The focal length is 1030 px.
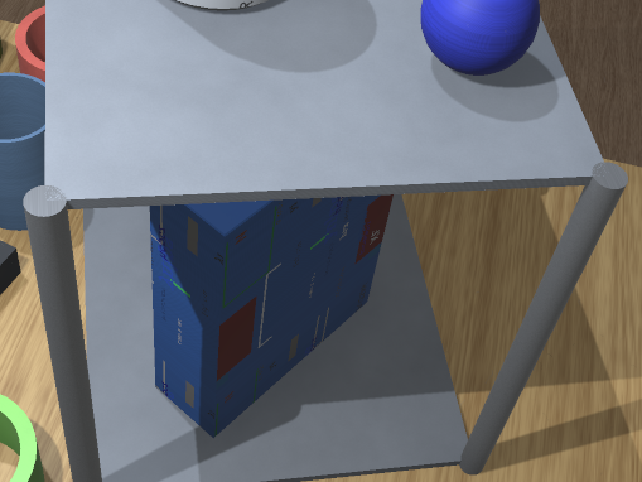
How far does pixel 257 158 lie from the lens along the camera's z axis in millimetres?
456

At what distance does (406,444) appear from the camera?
2.282ft

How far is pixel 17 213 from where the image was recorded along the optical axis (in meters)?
0.77

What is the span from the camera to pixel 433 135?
478 millimetres

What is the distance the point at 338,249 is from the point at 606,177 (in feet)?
0.72

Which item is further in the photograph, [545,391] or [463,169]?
[545,391]

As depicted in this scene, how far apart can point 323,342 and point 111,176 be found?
32.9cm

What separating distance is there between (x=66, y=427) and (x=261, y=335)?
0.13 meters

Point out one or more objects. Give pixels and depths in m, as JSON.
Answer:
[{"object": "ball", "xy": [479, 14], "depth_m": 0.465}]

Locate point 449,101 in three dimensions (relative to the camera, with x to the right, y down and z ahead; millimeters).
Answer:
(62, -67, 494)

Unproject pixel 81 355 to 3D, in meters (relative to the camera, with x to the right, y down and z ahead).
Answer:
(-0.118, 0.056, 0.511)

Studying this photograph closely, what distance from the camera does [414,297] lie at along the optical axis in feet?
2.54

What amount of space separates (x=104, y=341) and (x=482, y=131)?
351mm

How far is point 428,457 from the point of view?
2.268 ft

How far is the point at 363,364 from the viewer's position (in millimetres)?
733

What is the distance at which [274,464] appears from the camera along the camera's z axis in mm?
676

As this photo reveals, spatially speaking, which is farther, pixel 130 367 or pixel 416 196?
pixel 416 196
